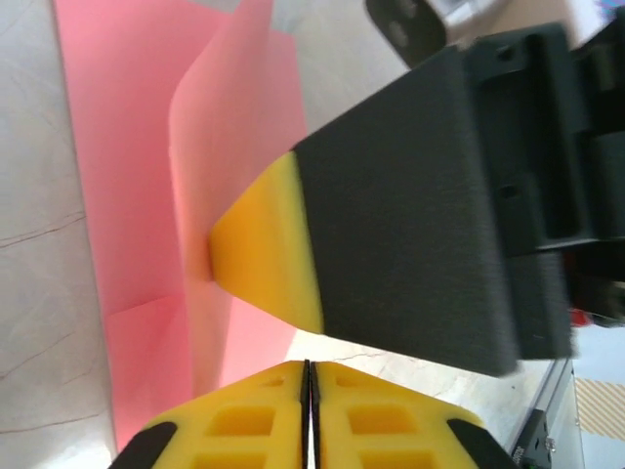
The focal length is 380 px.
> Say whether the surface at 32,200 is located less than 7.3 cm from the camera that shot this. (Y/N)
N.
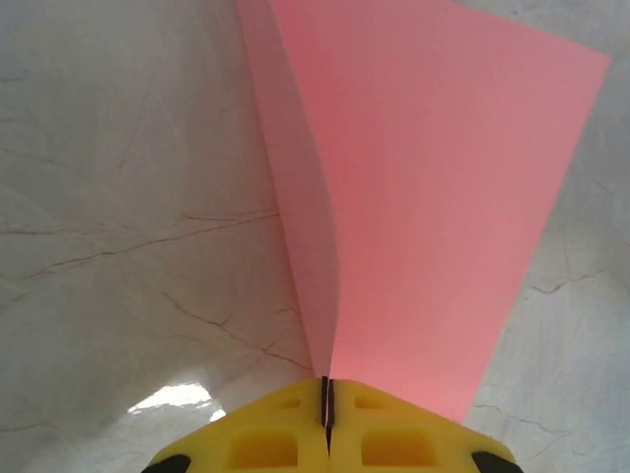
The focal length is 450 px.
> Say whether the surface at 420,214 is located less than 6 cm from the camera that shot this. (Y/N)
N.
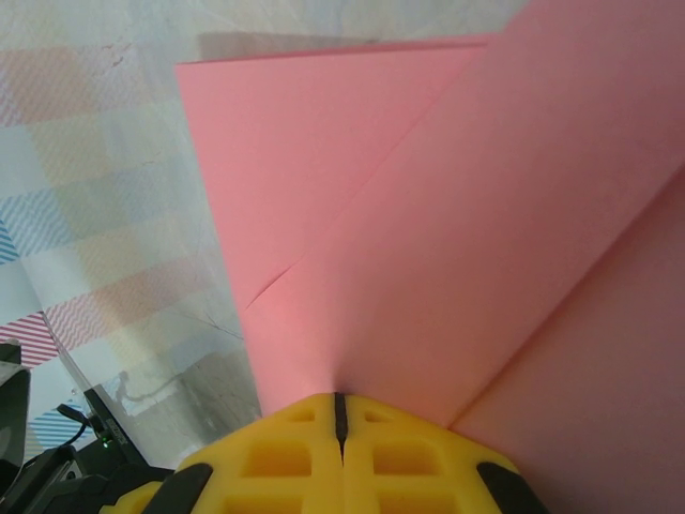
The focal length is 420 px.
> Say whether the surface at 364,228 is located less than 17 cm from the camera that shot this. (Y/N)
Y.
